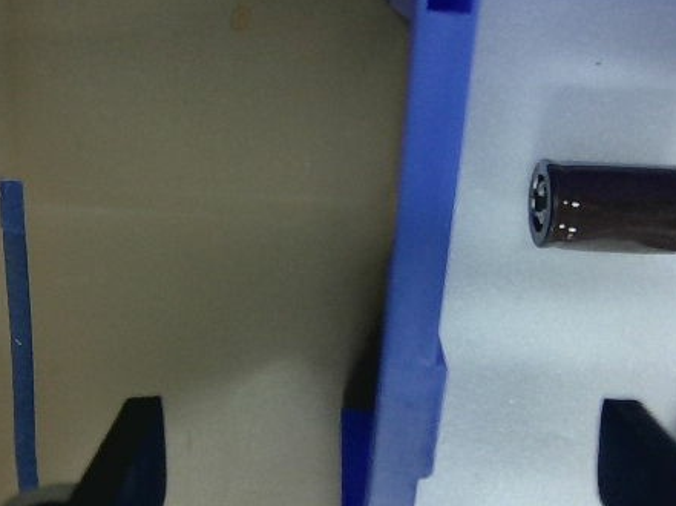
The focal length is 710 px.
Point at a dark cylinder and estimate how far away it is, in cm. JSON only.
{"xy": [584, 206], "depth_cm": 22.9}
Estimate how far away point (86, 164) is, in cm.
26.6
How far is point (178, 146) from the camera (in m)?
0.262
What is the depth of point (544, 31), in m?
0.245
